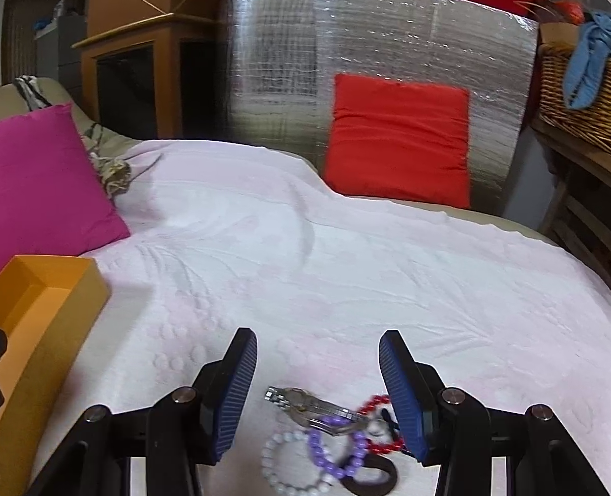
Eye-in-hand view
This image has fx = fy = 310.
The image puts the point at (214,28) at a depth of 0.820 m.
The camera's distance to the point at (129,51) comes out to 0.700 m.
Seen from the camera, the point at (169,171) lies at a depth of 0.605 m.
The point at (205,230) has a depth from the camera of 0.538 m.
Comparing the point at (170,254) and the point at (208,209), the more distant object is the point at (208,209).
